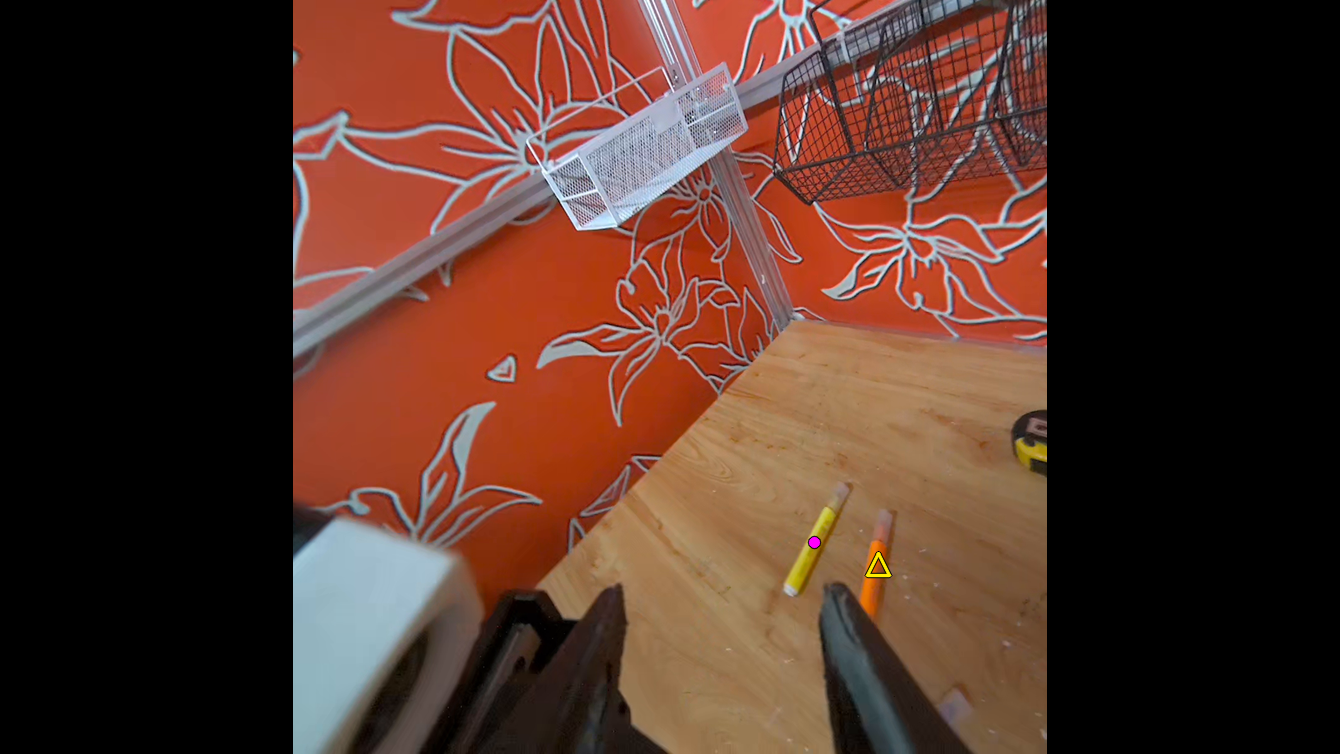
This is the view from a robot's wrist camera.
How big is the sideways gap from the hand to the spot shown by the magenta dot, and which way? I'd say 4.1 inches right.
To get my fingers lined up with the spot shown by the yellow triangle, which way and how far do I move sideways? Around 6.2 inches right.
